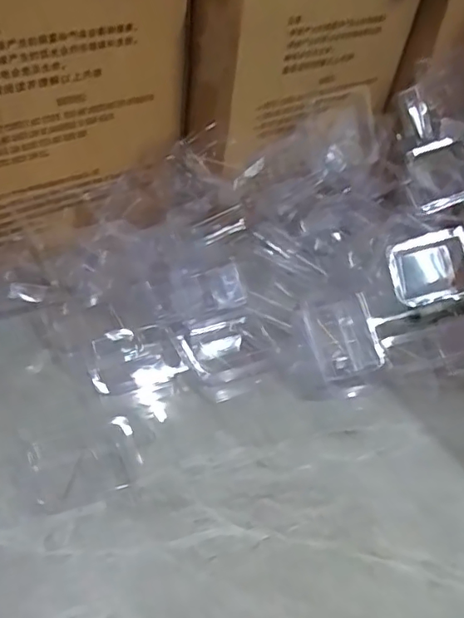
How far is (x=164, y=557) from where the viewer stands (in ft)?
1.221

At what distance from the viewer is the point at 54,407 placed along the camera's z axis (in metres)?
0.468

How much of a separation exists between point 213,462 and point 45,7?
0.420 m

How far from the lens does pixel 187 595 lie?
35.4cm

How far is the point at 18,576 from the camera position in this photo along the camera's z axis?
13.50 inches

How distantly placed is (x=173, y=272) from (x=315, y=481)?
0.895ft

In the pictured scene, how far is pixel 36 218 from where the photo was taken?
596 millimetres

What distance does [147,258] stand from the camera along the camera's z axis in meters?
0.600

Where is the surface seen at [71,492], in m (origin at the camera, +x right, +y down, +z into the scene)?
(-0.127, 0.147, 0.402)

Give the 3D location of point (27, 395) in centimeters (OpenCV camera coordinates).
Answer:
(-18.9, 8.2, 47.7)

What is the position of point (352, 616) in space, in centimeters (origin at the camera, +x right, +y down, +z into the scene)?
(8.3, 21.6, 36.4)

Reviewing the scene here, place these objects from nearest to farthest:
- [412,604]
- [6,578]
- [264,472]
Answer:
[6,578] < [412,604] < [264,472]

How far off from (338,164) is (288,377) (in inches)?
10.30

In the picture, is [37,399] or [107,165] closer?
[37,399]

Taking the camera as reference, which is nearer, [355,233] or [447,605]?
[447,605]

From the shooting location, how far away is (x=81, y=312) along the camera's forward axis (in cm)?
55.3

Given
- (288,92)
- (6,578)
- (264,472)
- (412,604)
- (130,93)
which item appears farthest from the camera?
(288,92)

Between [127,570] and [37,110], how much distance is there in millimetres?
433

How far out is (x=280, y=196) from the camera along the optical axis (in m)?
0.636

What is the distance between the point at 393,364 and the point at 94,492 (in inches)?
12.38

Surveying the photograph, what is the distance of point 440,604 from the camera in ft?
1.244

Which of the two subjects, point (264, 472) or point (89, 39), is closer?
point (264, 472)

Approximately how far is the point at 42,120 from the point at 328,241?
340 millimetres
